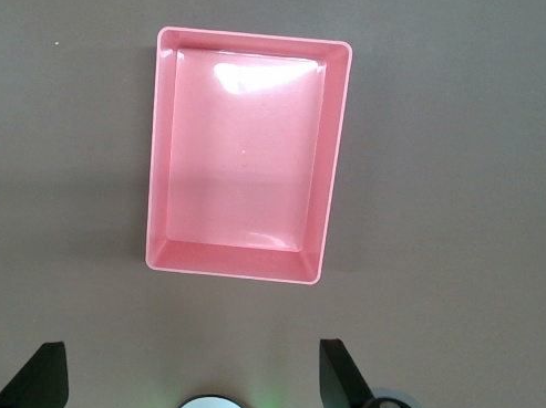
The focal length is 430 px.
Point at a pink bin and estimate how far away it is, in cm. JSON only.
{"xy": [247, 118], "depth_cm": 64.2}
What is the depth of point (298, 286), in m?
0.696
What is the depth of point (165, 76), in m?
0.582
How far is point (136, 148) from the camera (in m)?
0.658
